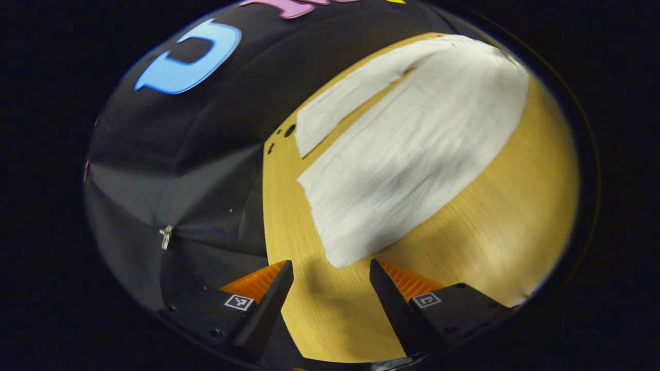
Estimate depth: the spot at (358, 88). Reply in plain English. The spot at (358, 88) sits 259 mm from the camera.
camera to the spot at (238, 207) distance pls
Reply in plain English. The spot at (238, 207) has a depth from the camera of 498 mm.
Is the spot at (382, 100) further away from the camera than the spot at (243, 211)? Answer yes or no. no
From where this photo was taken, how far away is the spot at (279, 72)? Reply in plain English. From the lens, the spot at (279, 72) is about 321 mm away.
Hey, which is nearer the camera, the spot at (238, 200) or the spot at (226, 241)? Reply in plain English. For the spot at (238, 200) versus the spot at (226, 241), closer to the camera is the spot at (226, 241).
